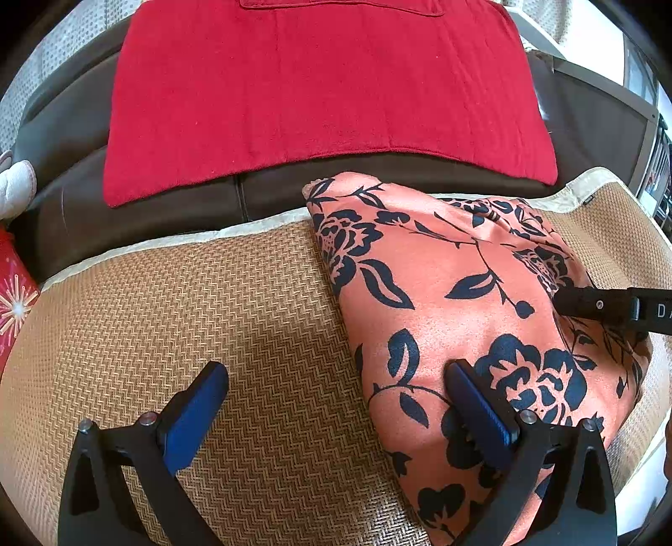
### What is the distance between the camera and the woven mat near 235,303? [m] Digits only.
0.211

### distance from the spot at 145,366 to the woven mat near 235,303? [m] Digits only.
0.102

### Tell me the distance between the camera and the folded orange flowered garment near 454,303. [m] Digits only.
0.121

